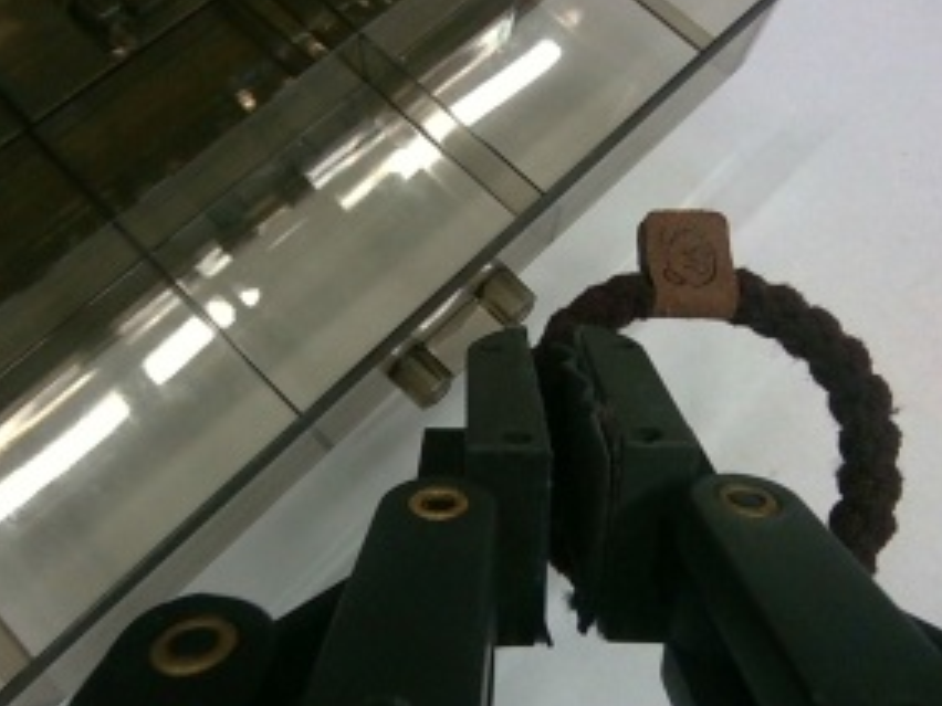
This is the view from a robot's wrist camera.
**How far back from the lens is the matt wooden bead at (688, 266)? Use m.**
About 0.10m.

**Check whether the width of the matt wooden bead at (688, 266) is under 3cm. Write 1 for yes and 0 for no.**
1

